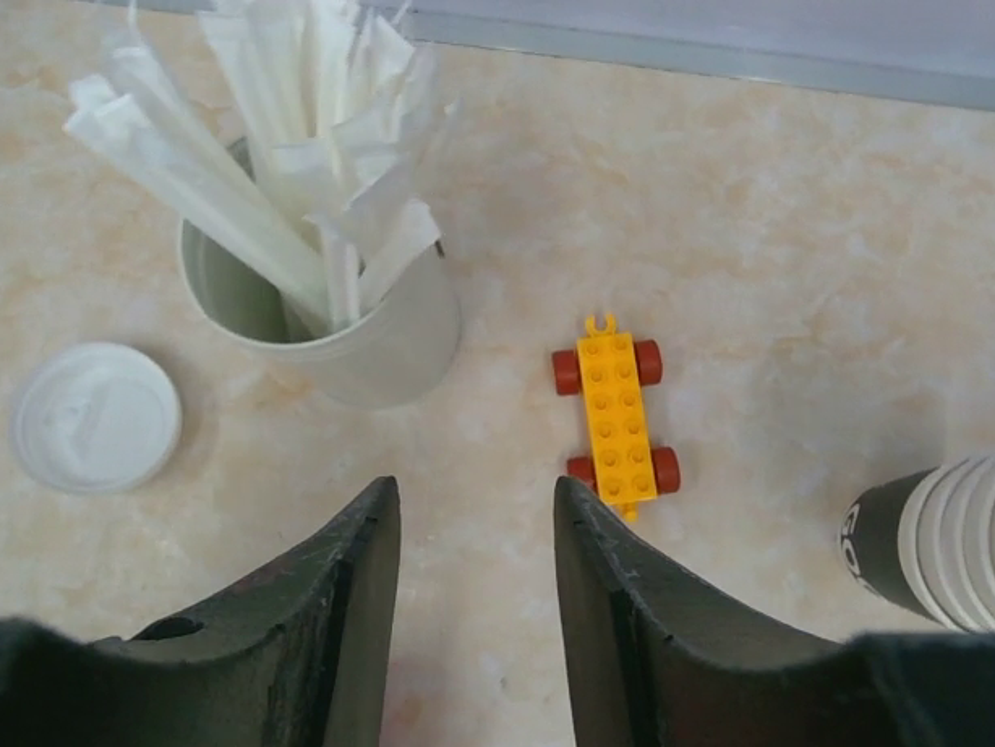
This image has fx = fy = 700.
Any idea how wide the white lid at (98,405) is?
approximately 95 mm
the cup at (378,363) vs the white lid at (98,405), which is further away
the white lid
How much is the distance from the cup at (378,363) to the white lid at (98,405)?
approximately 199 mm
